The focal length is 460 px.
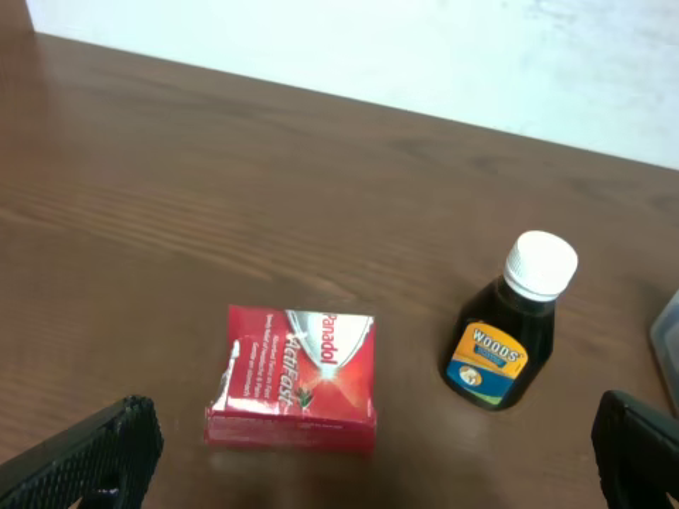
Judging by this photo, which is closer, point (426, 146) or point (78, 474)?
point (78, 474)

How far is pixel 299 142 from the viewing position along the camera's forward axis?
495mm

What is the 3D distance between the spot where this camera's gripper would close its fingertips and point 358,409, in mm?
144

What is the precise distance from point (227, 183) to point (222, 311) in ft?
0.51

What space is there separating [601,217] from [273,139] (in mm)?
349

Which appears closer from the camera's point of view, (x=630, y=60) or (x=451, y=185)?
(x=451, y=185)

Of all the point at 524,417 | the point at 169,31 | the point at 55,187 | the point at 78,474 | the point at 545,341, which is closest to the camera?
the point at 78,474

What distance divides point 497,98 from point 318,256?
34.6 cm

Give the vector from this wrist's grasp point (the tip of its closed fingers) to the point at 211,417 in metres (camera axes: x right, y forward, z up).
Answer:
(-0.067, 0.131, -0.046)

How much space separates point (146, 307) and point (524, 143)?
468mm

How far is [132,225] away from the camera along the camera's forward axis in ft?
1.20

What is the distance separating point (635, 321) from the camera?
1.128ft

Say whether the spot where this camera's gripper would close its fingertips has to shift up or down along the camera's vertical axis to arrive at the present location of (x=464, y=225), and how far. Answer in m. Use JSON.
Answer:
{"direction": "up", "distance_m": 0.060}

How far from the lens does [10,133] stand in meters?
0.45

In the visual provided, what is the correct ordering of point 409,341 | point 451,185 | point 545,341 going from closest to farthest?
point 545,341 < point 409,341 < point 451,185

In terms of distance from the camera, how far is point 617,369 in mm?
307

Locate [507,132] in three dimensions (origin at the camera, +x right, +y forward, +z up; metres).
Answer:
(0.215, 0.577, 0.157)

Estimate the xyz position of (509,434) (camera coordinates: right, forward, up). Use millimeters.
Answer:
(100, 263, -106)

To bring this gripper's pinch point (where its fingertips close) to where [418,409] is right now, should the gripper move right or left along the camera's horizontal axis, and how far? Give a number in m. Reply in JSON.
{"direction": "right", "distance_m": 0.042}

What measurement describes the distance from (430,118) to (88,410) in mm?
489

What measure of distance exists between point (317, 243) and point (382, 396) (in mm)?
143

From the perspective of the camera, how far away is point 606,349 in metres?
0.32

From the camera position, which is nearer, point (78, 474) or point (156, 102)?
point (78, 474)

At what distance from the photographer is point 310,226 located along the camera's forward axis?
0.39 metres

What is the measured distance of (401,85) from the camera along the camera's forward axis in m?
0.57

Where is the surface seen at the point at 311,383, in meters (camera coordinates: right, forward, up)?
(-0.014, 0.238, -0.067)

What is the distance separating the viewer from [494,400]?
26.4 cm
